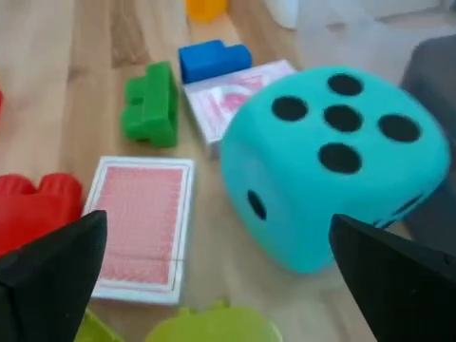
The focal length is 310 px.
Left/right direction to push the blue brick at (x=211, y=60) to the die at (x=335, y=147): right.
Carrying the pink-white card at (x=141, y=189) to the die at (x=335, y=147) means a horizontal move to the right in the frame.
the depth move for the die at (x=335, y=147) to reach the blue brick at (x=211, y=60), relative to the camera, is farther
